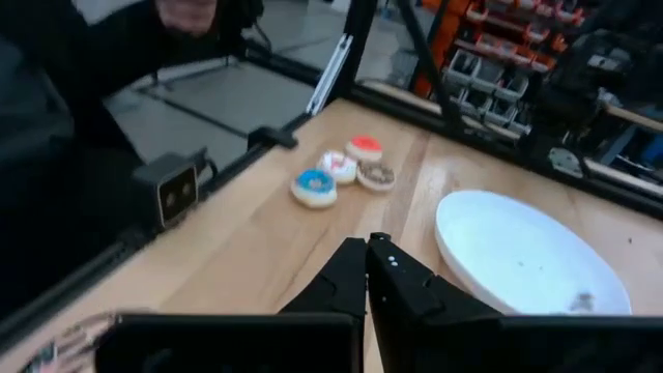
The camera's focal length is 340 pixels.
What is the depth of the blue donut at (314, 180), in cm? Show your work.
Real span: about 3.9 cm
Opposite edges: (297, 177), (334, 184)
Span in the image = sqrt((334 - 297)^2 + (184 - 177)^2) = 38 px
Depth = focal length * real span / span in the image = 340 * 3.9 / 38 = 34.9 cm
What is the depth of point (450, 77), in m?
2.047
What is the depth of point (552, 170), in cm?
54.6
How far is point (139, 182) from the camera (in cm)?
24.2
